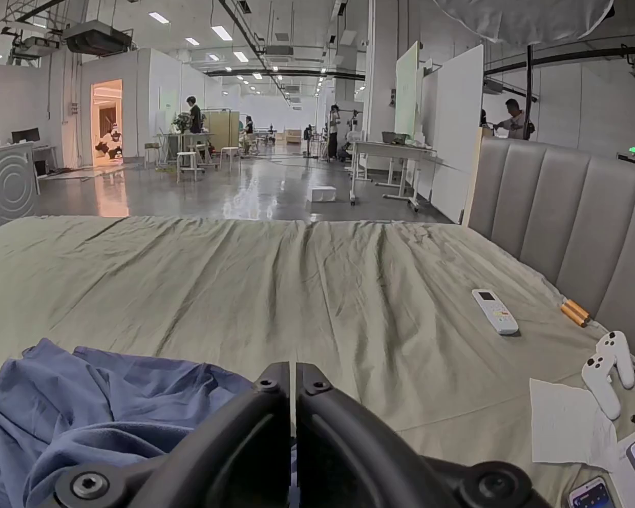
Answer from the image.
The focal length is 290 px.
- Say the depth of the point at (254, 46).
- ~6.19 metres.
- Can you see whether the point at (292, 184) or the point at (123, 327) is farther from the camera?
- The point at (292, 184).
- I need to know which of the point at (502, 285) and the point at (469, 79) is farther from the camera.
- The point at (469, 79).
- Does the point at (191, 209) appear closer to the camera than the point at (349, 87) in this picture?
- Yep.
